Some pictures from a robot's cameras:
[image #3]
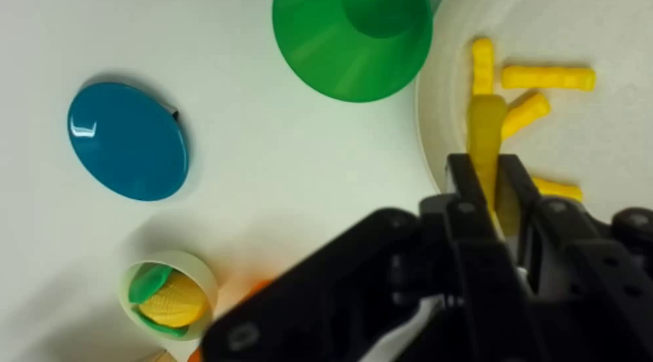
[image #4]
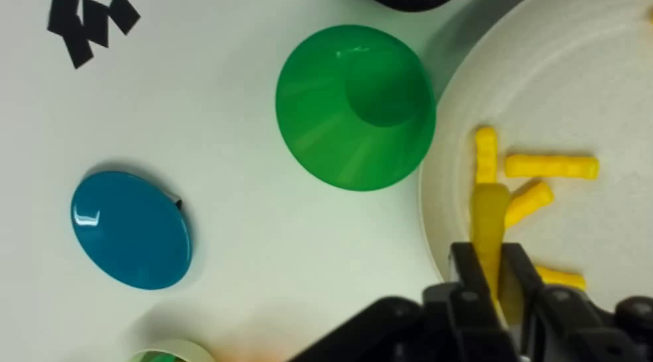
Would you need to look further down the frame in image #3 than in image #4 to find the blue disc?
no
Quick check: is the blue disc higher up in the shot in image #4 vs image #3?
no
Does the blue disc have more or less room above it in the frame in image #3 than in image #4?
less
